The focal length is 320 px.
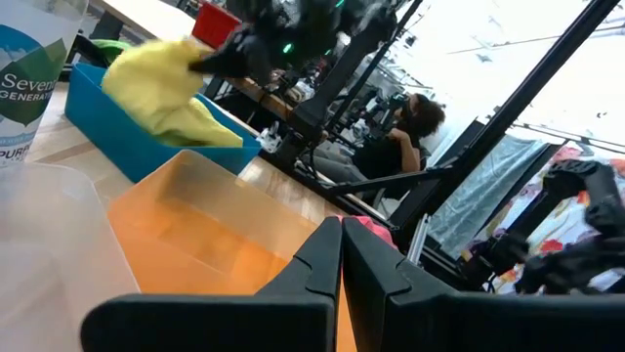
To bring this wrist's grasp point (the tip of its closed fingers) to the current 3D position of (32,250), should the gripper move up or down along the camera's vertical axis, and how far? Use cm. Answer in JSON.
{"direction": "down", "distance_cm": 3.9}

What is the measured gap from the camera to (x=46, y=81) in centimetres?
20.9

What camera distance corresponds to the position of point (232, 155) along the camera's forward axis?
0.517 meters

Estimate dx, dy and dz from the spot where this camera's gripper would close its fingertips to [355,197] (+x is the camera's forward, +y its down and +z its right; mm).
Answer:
(747, 31, 101)

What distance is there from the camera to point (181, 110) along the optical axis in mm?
442

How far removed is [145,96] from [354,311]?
0.438 m

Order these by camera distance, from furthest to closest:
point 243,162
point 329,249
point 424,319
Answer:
point 243,162
point 329,249
point 424,319

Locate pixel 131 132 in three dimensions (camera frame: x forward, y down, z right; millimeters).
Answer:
(373, -54, -218)

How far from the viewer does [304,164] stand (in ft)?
2.631

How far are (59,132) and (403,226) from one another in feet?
2.345

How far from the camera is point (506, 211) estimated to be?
283.4cm

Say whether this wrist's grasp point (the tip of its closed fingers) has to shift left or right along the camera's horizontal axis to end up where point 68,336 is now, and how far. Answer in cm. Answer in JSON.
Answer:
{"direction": "left", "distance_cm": 17.9}

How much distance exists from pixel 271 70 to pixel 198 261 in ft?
0.785

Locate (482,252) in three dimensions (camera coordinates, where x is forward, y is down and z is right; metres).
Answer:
(0.843, 0.199, 0.451)

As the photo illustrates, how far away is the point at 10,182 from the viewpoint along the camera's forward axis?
0.788 ft

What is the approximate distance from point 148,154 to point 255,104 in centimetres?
164.8

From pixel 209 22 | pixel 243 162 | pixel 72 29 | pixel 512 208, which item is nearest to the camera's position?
pixel 72 29

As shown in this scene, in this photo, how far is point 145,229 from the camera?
34.3cm

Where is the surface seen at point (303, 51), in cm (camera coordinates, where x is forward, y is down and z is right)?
(44.0, -17.7, -1.6)

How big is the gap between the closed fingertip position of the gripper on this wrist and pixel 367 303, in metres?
0.037

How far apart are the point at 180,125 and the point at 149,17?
1.511m

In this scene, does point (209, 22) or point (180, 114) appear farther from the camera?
point (209, 22)

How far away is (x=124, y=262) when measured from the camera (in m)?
0.220

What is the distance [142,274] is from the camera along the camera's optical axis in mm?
288

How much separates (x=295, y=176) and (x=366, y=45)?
336 millimetres

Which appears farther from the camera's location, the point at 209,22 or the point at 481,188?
the point at 481,188

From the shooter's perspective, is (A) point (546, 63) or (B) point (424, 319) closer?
(B) point (424, 319)
